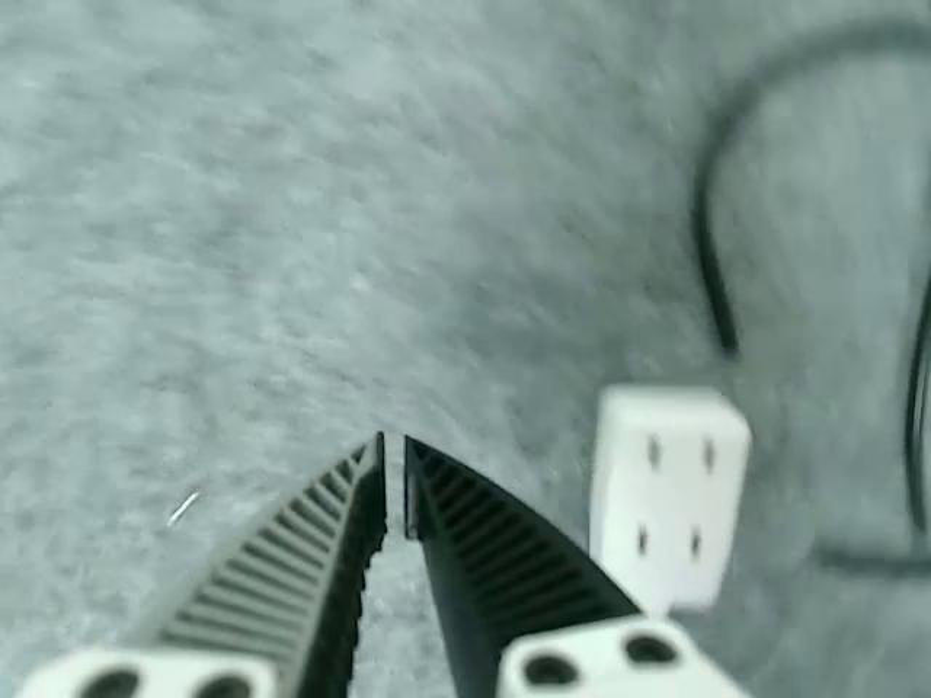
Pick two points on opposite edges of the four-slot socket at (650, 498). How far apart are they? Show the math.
Actual size ≈ 3.4 cm
Endpoints: (591, 492), (738, 508)
Size in the image = √((738 - 591)² + (508 - 492)²) = 148 px
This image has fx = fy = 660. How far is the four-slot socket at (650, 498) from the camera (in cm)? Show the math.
Depth = focal length × actual size / size in the image = 660 × 3.4 / 148 = 15.2 cm
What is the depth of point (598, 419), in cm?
16.9
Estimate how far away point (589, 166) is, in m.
0.17
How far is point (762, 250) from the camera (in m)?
0.17
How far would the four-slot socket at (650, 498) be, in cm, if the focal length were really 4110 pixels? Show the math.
Depth = focal length × actual size / size in the image = 4110 × 3.4 / 148 = 94.4 cm
